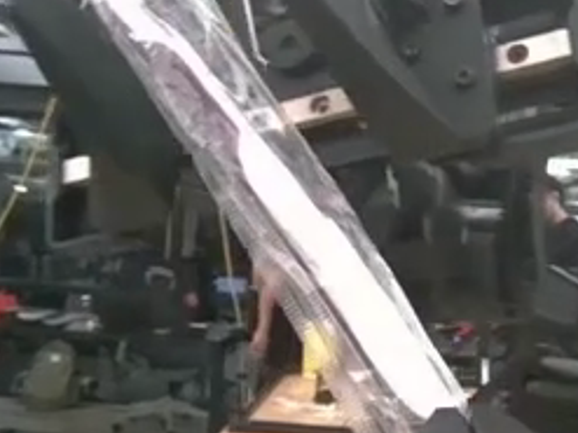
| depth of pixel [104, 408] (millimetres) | 4815 |
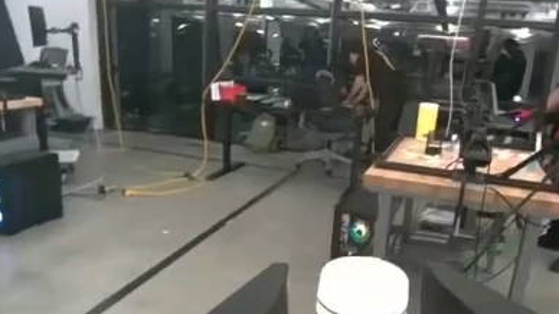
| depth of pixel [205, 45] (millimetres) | 5045 |
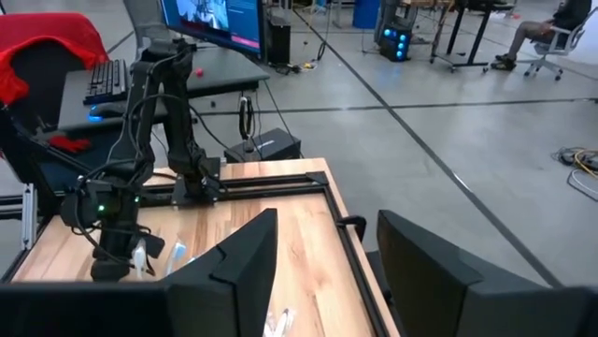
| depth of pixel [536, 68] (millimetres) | 4587 |
